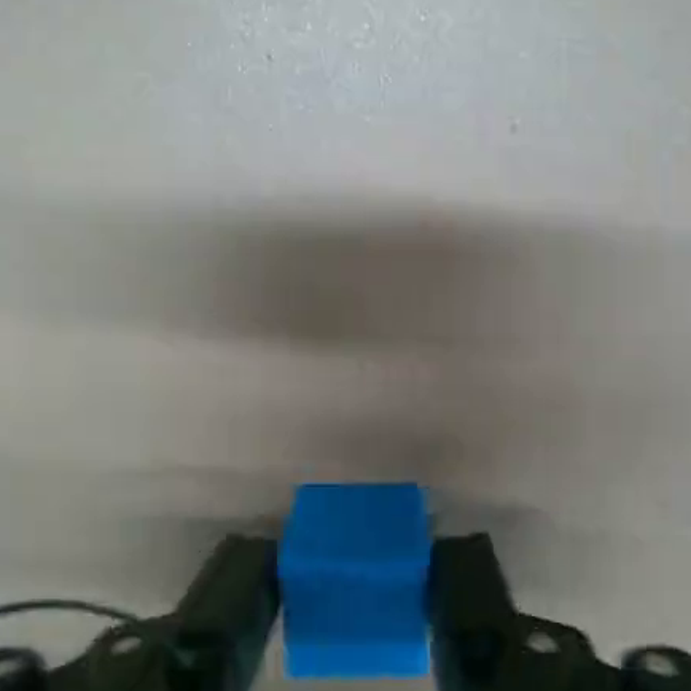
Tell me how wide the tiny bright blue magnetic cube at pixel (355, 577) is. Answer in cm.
It's about 3.1 cm across.
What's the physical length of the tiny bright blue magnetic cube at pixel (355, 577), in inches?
Probably 1.8 in.
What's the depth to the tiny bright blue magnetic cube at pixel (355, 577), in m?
Approximately 0.130 m.
